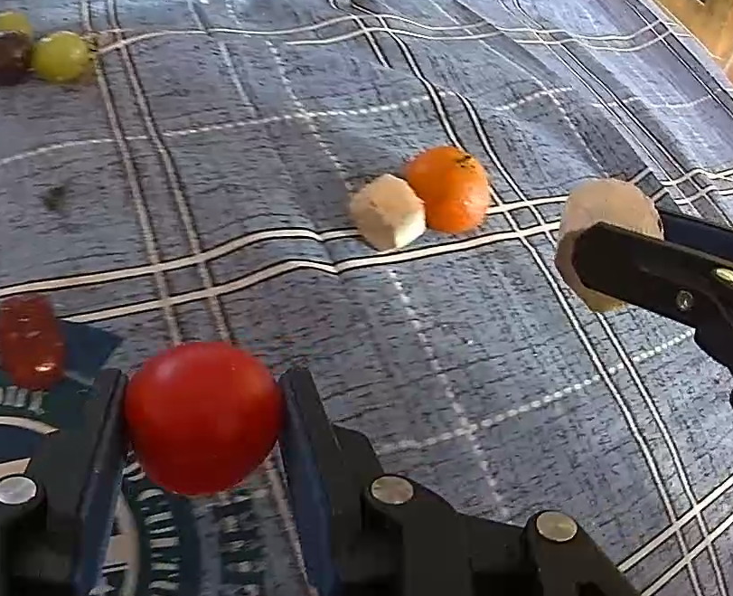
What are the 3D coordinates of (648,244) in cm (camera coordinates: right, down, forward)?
(7.8, -1.2, 13.7)

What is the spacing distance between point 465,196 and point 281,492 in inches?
5.07

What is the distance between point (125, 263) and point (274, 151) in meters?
0.086

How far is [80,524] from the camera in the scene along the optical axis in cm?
6.9

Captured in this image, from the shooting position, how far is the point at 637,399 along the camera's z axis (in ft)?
0.688

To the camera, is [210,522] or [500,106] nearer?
[210,522]

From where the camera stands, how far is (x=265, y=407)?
0.352 ft

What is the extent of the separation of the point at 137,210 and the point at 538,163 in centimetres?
19.7

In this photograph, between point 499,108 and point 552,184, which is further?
point 499,108

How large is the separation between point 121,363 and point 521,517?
141mm

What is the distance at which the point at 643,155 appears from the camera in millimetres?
292

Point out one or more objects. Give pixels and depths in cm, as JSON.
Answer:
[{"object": "red tomato", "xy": [205, 417], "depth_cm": 9.9}, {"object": "dark red date", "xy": [32, 340], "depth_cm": 14.3}]

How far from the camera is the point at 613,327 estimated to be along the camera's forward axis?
228mm

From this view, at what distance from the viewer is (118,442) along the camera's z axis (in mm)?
94

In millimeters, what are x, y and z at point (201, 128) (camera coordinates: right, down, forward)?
(-71, -75, 230)

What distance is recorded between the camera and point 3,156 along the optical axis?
0.193 meters

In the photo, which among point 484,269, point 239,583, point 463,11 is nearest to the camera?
point 239,583

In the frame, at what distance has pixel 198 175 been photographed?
21.2 centimetres
